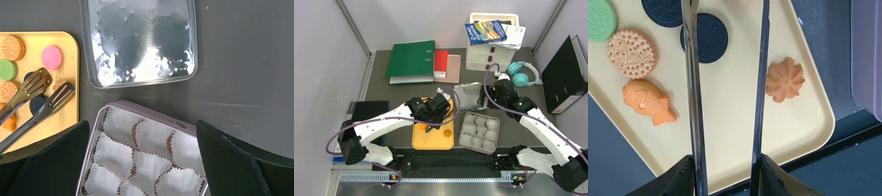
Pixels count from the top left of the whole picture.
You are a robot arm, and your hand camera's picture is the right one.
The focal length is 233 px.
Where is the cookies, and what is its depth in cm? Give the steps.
Location: (631, 53)
Opposite edges: (615, 70), (649, 36)
Apparent span = √((649 − 615)² + (70 − 36)²) = 48 px
True span ≈ 4.9 cm
Distance from the camera = focal length × true span ÷ apparent span = 233 × 4.9 ÷ 48 = 23.8 cm
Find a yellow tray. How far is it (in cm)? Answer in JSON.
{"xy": [793, 136], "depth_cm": 27.4}
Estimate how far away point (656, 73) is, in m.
0.246
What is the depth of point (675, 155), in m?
0.291
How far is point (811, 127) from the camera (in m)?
0.268
